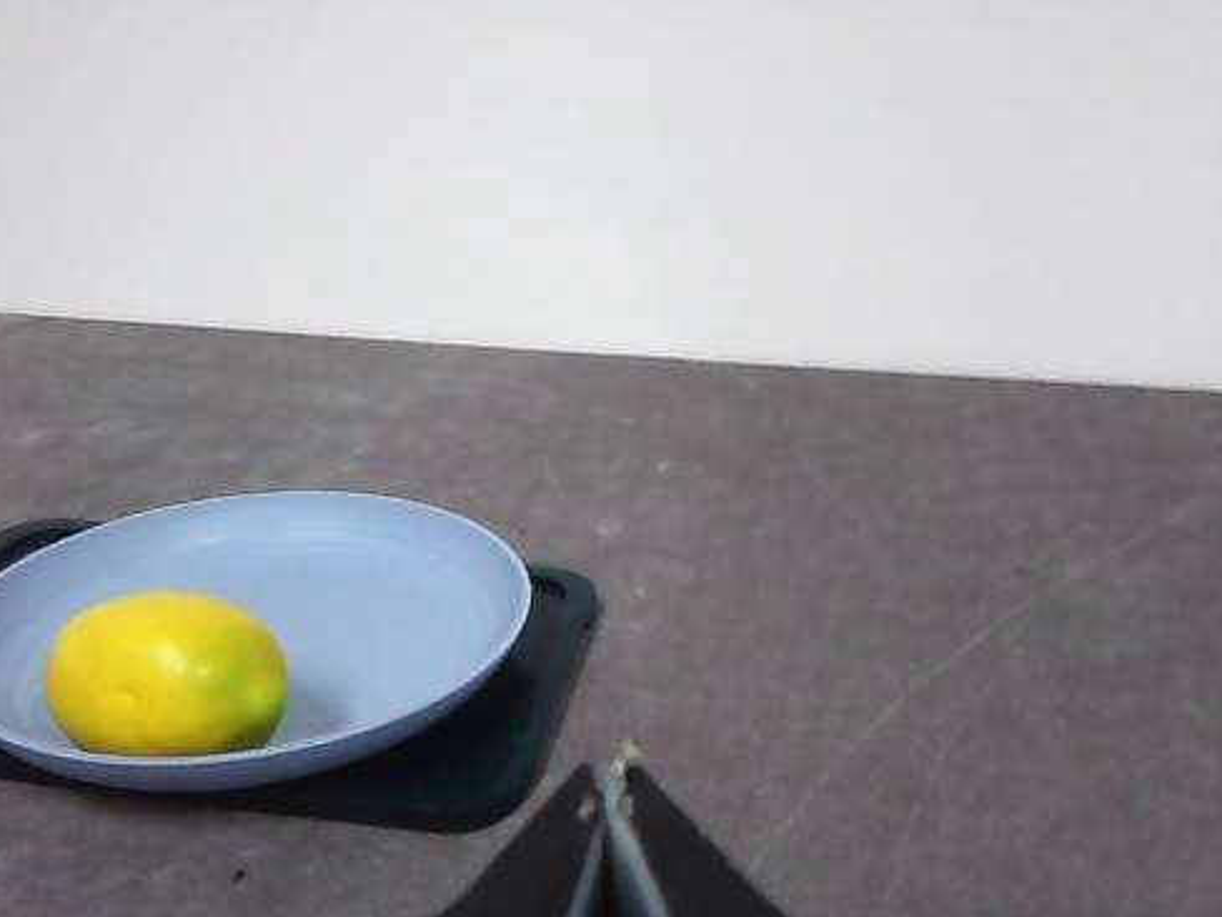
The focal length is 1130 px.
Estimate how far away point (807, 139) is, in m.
0.704
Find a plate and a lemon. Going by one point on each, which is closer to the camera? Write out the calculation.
Plate: pixel (391, 597), depth: about 45.1 cm
Lemon: pixel (151, 672), depth: about 32.2 cm
Depths: 32.2 < 45.1
Answer: lemon
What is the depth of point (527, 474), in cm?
59.2
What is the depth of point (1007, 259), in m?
0.718
